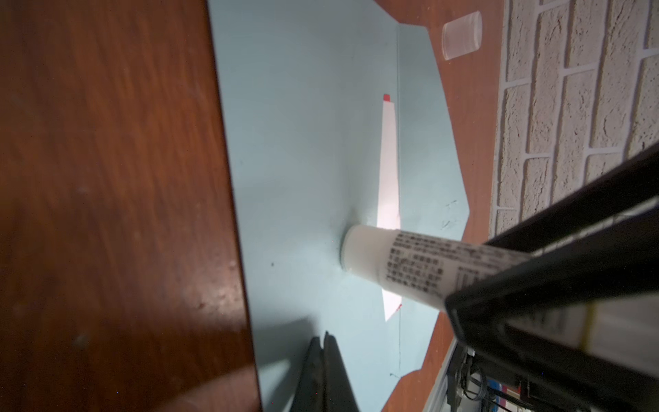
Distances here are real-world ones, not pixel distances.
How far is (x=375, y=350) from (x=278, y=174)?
0.391 feet

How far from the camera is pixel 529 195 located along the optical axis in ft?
1.76

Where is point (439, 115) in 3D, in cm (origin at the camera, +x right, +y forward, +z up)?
(10.1, 20.2, 8.0)

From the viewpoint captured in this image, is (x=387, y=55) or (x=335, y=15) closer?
(x=335, y=15)

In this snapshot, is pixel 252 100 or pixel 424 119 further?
pixel 424 119

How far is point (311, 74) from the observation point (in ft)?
0.27

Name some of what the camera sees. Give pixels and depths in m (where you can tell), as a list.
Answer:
- white glue stick (392, 260): 0.092 m
- light blue-grey envelope (303, 142): 0.083 m
- letter (387, 171): 0.135 m
- small clear cap (462, 34)

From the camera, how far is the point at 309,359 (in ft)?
0.26

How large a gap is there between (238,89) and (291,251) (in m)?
0.05

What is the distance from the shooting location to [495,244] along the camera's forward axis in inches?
3.24

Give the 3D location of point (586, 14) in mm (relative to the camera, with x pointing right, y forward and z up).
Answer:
(486, 431, 347)

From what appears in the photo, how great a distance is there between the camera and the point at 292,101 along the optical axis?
7.8 centimetres

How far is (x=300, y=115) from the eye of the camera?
81mm

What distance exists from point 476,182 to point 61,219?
1.480ft

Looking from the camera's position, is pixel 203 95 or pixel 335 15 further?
pixel 335 15

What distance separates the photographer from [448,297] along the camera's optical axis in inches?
2.97

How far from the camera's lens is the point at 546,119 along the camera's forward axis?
49.2cm
